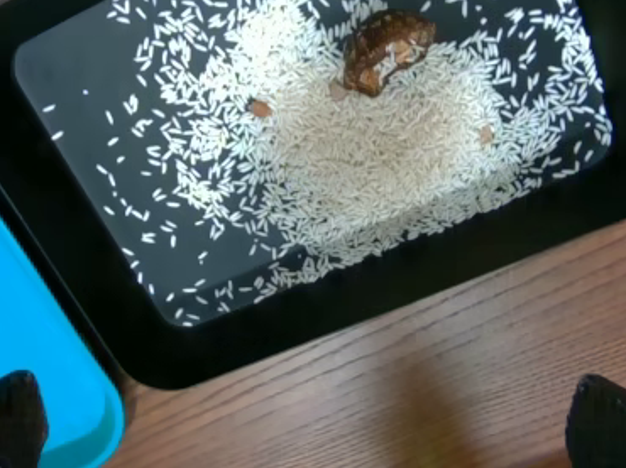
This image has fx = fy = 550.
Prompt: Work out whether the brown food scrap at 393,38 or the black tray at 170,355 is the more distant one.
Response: I'd go with the black tray.

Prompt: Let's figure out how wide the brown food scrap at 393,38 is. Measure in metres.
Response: Roughly 0.026 m.

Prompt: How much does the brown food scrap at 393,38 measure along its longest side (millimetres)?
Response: around 43 mm

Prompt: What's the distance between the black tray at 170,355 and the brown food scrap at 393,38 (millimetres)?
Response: Approximately 193 mm.

